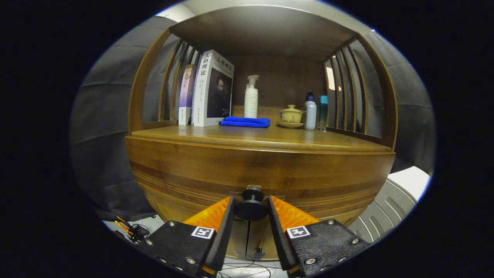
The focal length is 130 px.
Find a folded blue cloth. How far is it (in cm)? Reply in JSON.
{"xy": [245, 122], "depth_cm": 35.2}
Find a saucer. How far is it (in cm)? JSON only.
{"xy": [291, 125], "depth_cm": 36.4}
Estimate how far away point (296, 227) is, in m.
0.061
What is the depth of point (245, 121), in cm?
35.1
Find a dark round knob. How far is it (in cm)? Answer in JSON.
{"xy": [251, 208], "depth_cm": 11.3}
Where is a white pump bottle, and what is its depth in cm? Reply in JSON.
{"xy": [251, 98], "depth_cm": 37.7}
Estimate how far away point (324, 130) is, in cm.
38.8
